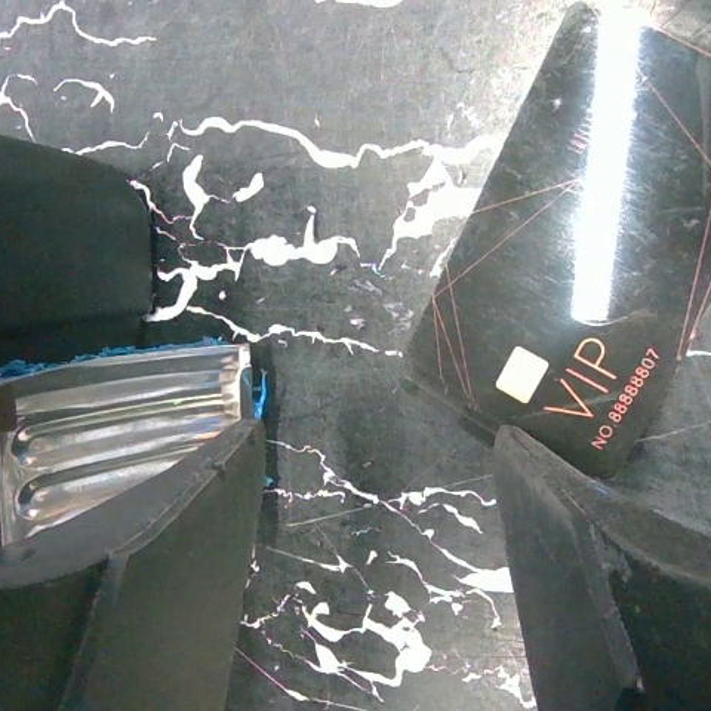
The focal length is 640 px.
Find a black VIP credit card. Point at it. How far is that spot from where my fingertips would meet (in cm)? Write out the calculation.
Where the fingertips would meet: pixel (374, 438), depth ≈ 14.9 cm
Black VIP credit card: pixel (603, 243), depth ≈ 13.6 cm
Ahead = object depth − fingertip depth = 13.6 − 14.9 = -1.3 cm
Right of the fingertips ≈ 4.9 cm
Down from the fingertips ≈ -4.3 cm
Straight-line distance = √(ahead² + right² + down²) = √((-1.3)² + 4.9² + (-4.3)²) = 6.6 cm
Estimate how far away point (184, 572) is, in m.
0.093
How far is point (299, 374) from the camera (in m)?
0.190
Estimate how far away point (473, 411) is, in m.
0.154
